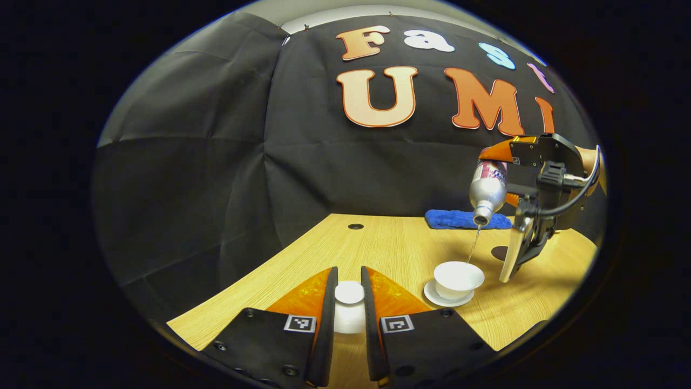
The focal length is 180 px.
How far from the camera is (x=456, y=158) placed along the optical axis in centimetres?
52.9

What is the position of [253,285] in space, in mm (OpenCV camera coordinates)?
(-157, 169, 229)

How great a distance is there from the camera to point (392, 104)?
53.5cm

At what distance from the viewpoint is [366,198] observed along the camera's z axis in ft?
2.22

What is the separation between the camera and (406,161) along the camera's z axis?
23.30 inches

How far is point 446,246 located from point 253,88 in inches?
36.17

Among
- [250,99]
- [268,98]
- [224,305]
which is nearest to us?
[224,305]

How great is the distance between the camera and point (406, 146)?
574mm

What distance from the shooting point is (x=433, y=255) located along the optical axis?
0.35 metres

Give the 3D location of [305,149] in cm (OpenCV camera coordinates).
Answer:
(-15.9, -22.2, 65.2)

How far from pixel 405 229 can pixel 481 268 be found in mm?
306

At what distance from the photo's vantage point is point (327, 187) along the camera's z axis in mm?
691

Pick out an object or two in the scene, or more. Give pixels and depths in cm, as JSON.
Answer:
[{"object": "teacup lid", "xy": [349, 293], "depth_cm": 9.9}]

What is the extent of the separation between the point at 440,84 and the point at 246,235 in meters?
0.99

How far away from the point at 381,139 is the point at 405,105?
7.02 inches

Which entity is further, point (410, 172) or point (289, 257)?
point (410, 172)

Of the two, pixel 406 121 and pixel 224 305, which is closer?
pixel 224 305

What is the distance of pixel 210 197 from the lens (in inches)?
16.47
